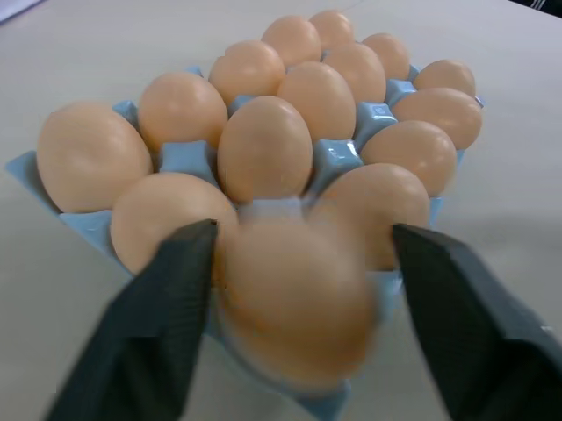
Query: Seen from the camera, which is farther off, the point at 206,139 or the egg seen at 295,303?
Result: point at 206,139
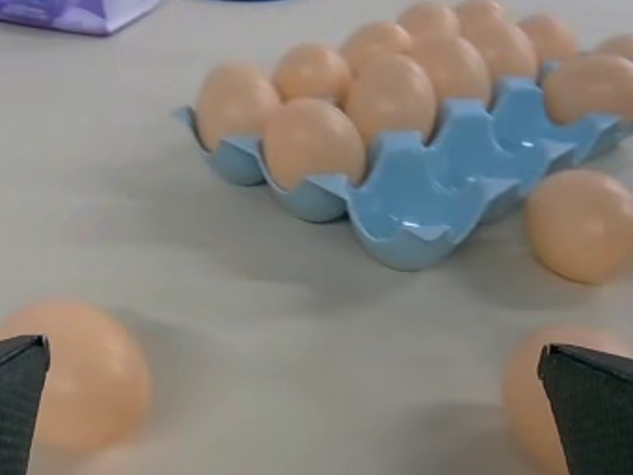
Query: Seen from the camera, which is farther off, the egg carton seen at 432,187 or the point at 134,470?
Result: egg carton seen at 432,187
